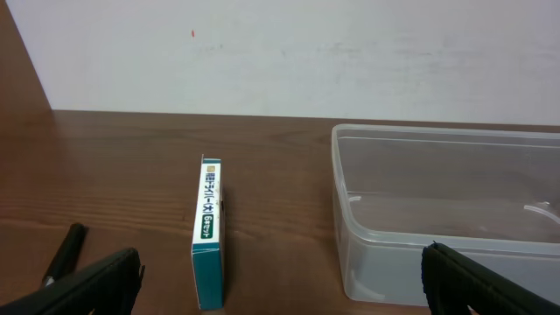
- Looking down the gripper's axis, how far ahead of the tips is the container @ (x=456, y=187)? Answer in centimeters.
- 24.1 centimeters
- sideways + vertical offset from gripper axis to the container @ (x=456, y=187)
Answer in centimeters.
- Right: 22.6 centimeters / down: 12.4 centimeters
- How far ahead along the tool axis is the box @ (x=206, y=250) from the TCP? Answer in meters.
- 0.091 meters
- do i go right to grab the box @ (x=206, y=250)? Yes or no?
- No
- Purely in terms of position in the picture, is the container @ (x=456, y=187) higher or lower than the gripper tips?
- Higher
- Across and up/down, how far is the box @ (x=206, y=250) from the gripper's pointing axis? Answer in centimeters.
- Left: 5.6 centimeters / down: 8.6 centimeters
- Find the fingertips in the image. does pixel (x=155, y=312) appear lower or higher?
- Lower
